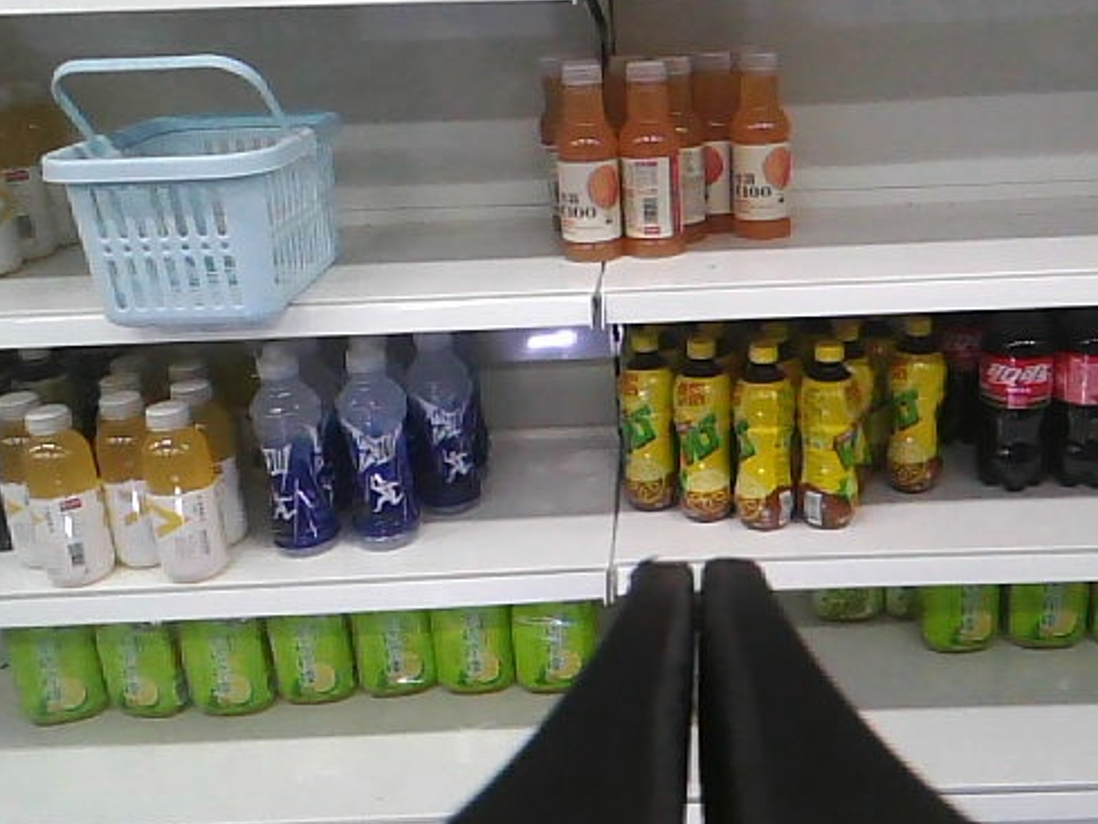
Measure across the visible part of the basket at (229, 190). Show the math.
Actual size ~ 24.0 cm
Edge pixels: (68, 190), (331, 190)
Size in the image = 331 - 68 = 263 px
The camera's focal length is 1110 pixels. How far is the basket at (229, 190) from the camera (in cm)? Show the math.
Depth = focal length * actual size / size in the image = 1110 * 24.0 / 263 = 101.3 cm
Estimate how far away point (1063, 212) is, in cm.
126.4
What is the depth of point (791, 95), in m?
1.330
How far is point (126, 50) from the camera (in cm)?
128.9
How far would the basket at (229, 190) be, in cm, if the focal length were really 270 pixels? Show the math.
Depth = focal length * actual size / size in the image = 270 * 24.0 / 263 = 24.6 cm
